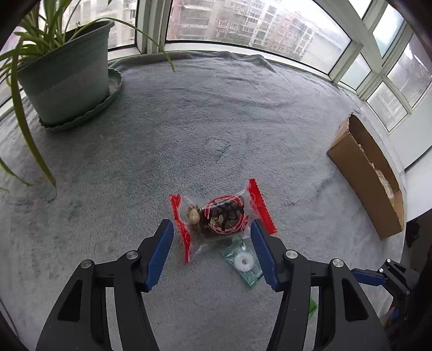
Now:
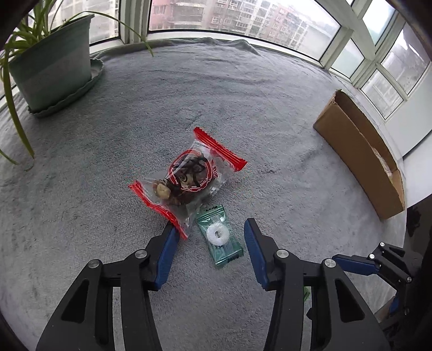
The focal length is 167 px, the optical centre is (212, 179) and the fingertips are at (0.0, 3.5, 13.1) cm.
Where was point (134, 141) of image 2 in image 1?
[167, 173]
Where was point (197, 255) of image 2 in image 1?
[231, 282]
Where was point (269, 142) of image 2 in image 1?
[290, 174]
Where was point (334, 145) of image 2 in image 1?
[344, 171]
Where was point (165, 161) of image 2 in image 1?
[200, 197]
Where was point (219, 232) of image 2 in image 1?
[245, 259]
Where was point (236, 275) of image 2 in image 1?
[261, 296]
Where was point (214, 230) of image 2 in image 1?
[241, 258]
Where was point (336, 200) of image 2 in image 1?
[343, 226]
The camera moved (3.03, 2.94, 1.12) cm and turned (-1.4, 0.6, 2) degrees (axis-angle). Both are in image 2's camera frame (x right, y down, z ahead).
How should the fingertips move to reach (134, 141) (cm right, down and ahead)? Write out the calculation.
Match in image 1: (167, 173)
Lens distortion: too large to triangulate
Estimated depth ≈ 14.9 cm
Right of the camera ≈ -7.7 cm
Down from the camera ≈ -3.8 cm
Offset = (right, down, depth) - fingertips = (-7.7, -3.8, 14.9) - (0.0, 3.5, 13.1) = (-7.7, -7.3, 1.8) cm
Would closing now pinch that exact spot? no
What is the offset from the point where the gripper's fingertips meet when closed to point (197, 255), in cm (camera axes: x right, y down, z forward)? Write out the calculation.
Match in image 1: (231, 282)
Lens distortion: too large to triangulate
Estimated depth ≈ 11.8 cm
Right of the camera ≈ -1.2 cm
Down from the camera ≈ 5.8 cm
Offset = (right, down, depth) - fingertips = (-1.2, 5.8, 11.8) - (0.0, 3.5, 13.1) = (-1.2, 2.3, -1.3) cm
Would closing now pinch that exact spot? no
